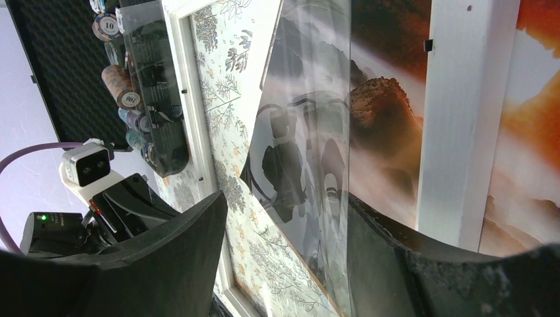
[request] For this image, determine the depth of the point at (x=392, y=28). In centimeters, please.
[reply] about 14.4 cm
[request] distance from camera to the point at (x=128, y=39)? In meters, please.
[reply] about 0.390 m
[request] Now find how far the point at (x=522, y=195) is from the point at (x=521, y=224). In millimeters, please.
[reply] about 13 mm
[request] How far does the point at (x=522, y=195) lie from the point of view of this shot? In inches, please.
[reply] about 4.7 in
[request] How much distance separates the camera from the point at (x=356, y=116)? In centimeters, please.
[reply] about 17.8 cm
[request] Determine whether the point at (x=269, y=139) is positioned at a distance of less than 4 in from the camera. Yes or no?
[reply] no
